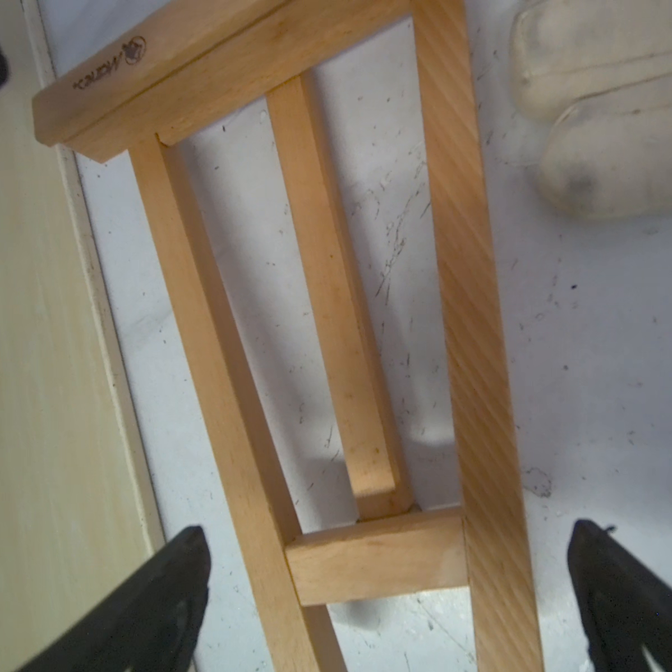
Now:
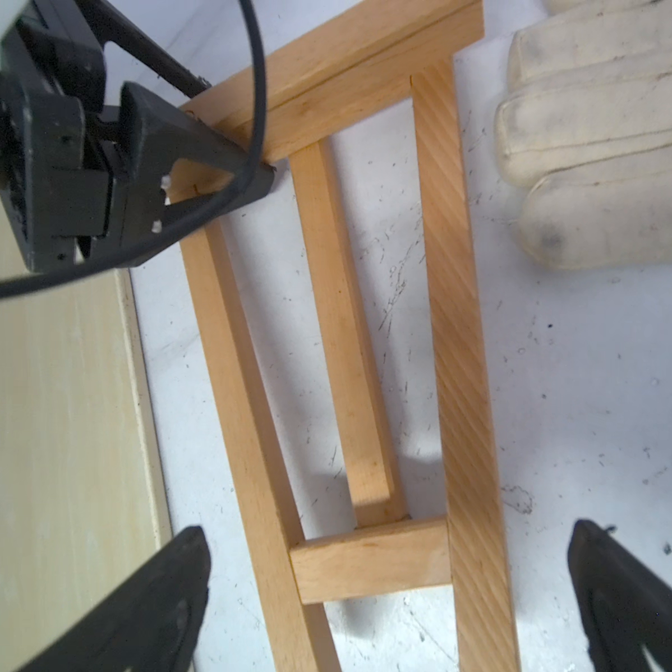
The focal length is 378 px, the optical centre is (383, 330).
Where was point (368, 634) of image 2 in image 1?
[373, 623]
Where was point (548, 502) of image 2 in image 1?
[569, 484]
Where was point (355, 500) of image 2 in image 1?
[357, 490]
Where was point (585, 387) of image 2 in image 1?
[614, 356]
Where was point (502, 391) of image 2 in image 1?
[518, 362]
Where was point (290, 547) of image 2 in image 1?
[285, 545]
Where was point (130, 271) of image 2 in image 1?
[94, 237]
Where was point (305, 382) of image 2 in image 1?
[295, 357]
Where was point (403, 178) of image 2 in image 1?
[400, 115]
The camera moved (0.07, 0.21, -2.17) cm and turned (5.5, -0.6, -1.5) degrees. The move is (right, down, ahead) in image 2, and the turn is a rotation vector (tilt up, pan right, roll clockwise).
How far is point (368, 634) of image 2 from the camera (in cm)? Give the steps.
Same point in image 1: (373, 623)
Lens distortion: small, but non-square pixels can throw off triangulation
Depth ≈ 16.5 cm
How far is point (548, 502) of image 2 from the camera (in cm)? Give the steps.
Same point in image 1: (569, 484)
Lens distortion: small, but non-square pixels can throw off triangulation
Depth ≈ 15.1 cm
